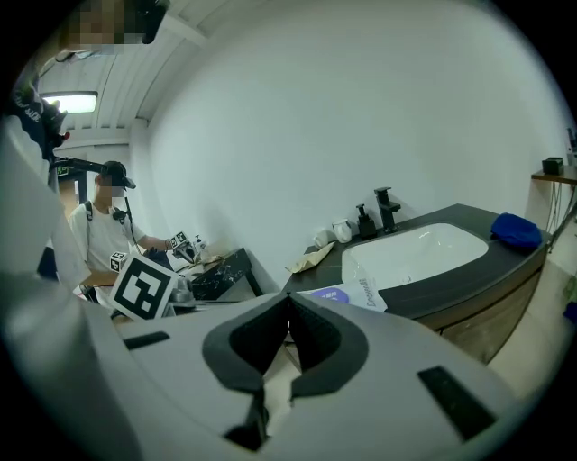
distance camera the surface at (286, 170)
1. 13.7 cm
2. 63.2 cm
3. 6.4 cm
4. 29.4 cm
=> 2
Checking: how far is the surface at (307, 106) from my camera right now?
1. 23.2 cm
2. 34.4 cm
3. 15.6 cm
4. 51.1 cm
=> 4
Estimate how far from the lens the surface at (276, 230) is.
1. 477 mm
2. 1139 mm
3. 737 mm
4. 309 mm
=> 3
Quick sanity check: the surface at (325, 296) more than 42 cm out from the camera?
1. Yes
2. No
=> 2
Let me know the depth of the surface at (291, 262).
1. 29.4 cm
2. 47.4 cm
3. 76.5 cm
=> 3
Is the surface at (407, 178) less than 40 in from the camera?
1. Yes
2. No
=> 1
